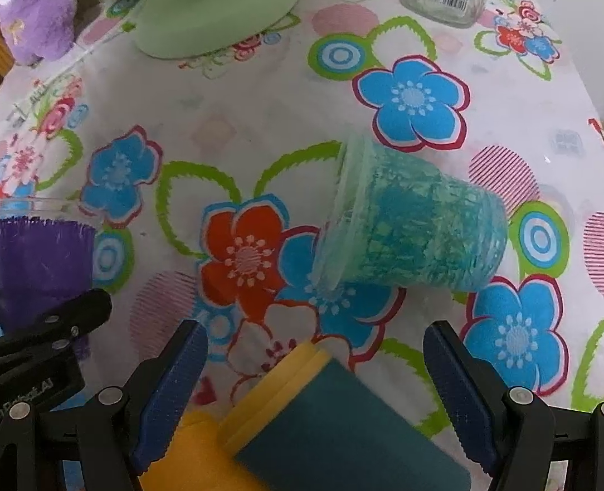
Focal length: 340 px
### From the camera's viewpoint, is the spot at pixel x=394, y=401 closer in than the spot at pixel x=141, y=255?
Yes

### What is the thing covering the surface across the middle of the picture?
A flower-patterned cloth

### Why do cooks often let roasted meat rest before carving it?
Resting helps the meat keep more of its juices when it is cut.

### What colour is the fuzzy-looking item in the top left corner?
It is light purple.

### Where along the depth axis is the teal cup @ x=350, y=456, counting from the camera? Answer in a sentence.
The camera depth at the teal cup @ x=350, y=456 is 0.112 metres.

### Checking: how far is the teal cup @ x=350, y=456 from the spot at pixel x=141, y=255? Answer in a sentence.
The teal cup @ x=350, y=456 and the spot at pixel x=141, y=255 sit about 0.170 metres from each other.

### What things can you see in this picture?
I can see a teal see-through cup lying on its side, a dark purple cup, a dark teal and yellow object, a pale green item, a soft purple item, part of a clear container and black gripper fingers on a floral cloth.

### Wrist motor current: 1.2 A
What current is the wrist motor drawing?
1.2 A

